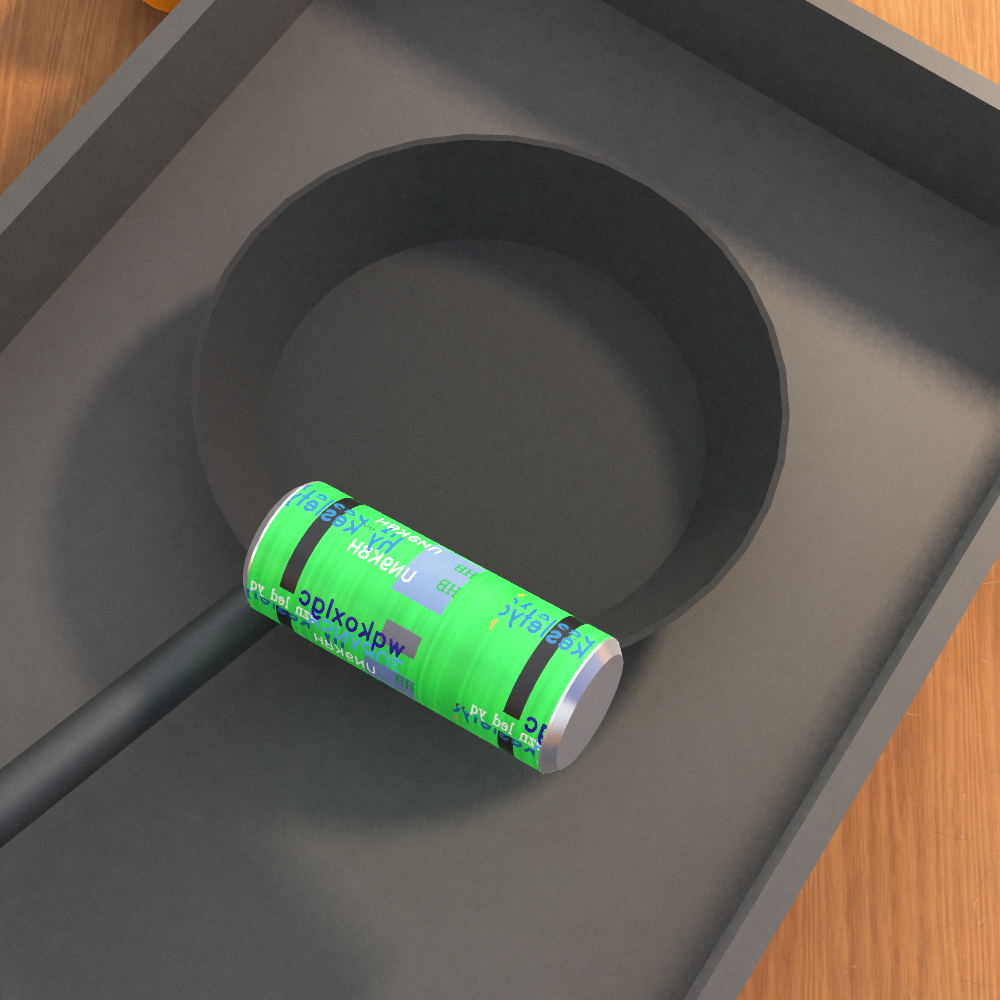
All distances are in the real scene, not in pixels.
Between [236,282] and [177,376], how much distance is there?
5.3 cm

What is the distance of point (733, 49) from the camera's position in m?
0.890

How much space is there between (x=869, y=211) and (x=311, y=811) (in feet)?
1.213

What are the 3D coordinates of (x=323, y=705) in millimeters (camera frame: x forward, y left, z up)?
(770, 70, -81)

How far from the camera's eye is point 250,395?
31.74 inches

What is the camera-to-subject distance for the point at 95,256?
33.15 inches

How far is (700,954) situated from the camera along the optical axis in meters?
0.742

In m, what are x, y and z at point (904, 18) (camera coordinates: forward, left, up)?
(0.931, -0.193, 0.229)

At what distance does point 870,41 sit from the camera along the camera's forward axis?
2.735 feet

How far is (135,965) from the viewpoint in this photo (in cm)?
72.4

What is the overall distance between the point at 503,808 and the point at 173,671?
141 mm

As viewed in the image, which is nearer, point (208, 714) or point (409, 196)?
point (208, 714)

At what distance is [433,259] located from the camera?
85.0 centimetres

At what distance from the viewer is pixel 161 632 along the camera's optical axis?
777 millimetres

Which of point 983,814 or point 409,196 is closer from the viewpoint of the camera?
point 983,814

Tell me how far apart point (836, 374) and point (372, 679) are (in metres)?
0.244

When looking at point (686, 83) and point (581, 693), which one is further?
point (686, 83)

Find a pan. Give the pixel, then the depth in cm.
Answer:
(471, 399), 82.4 cm
